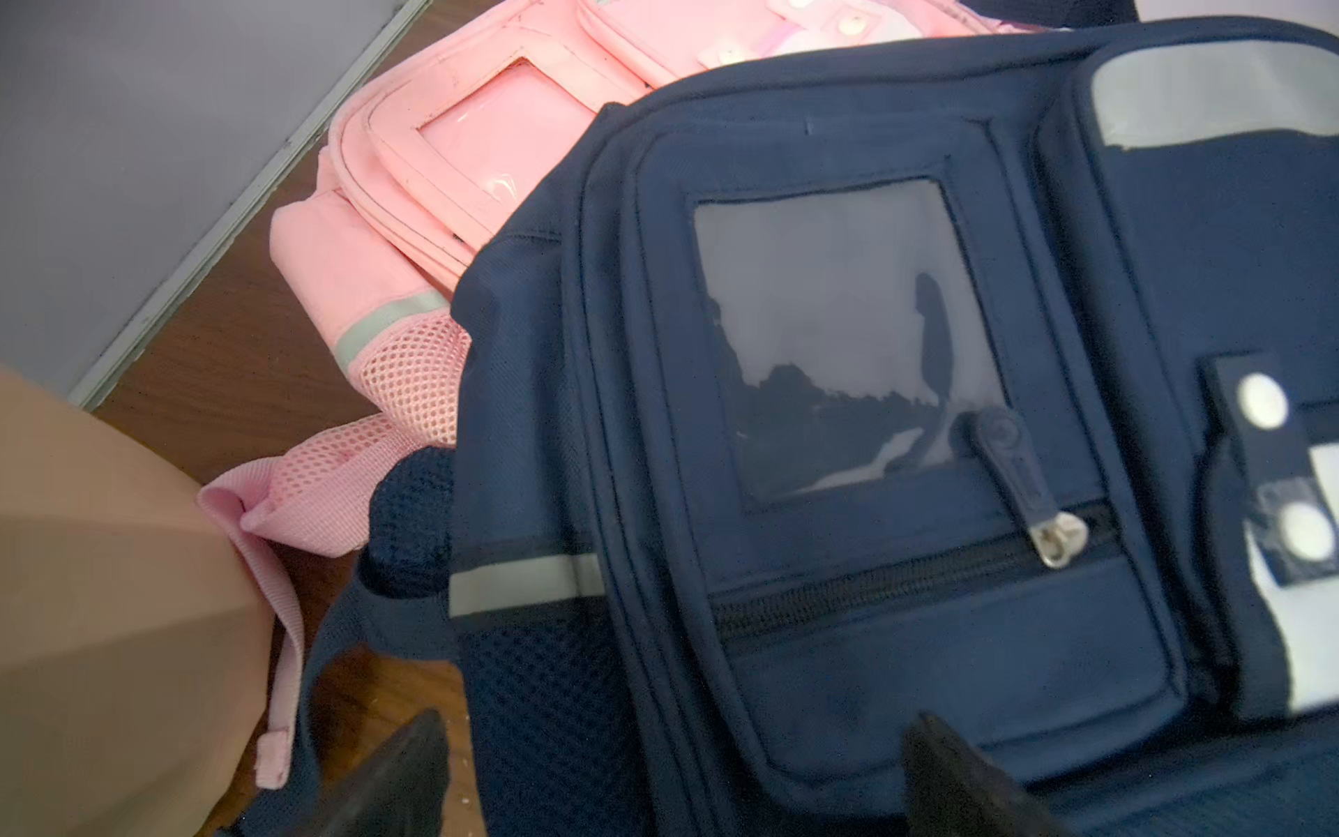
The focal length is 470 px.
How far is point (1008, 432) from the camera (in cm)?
12.1
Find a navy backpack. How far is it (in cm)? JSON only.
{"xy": [899, 318], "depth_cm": 13.1}
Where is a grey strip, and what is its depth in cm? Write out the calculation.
Pixel: (1192, 91)
Edges: (1213, 42), (1219, 136)
Span in the image = sqrt((1219 - 1213)^2 + (136 - 42)^2) = 94 px
Real span ≈ 2.8 cm
Depth = focal length * real span / span in the image = 470 * 2.8 / 94 = 14.0 cm
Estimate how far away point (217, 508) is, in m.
0.161
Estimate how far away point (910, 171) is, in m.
0.139
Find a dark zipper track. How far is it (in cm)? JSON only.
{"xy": [1006, 556], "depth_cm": 11.4}
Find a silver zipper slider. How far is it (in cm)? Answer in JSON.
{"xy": [1001, 437], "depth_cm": 12.0}
